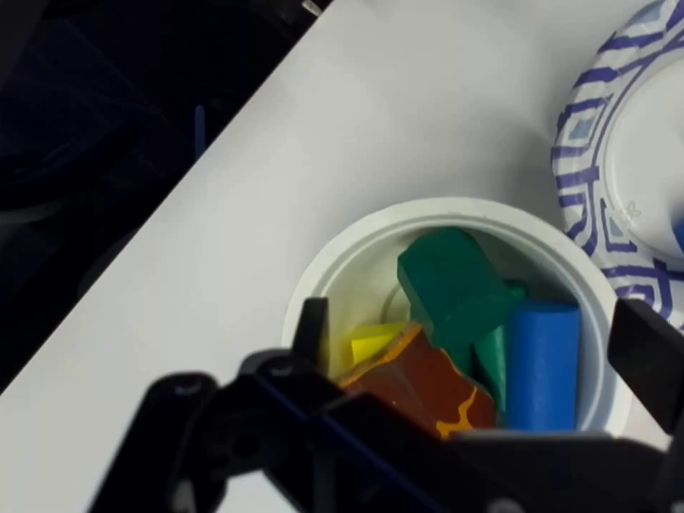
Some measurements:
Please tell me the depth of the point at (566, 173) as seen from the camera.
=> Approximately 22.5 cm.
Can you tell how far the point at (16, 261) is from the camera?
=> That's 125.0 cm.
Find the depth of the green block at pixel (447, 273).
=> It's roughly 23.5 cm from the lens.
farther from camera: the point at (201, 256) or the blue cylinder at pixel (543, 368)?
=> It's the point at (201, 256).
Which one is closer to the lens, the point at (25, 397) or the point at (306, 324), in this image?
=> The point at (306, 324) is closer to the camera.
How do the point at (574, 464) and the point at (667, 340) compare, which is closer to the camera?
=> The point at (574, 464), by the look of it.
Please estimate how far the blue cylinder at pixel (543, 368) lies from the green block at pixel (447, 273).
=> They're about 6.4 cm apart.
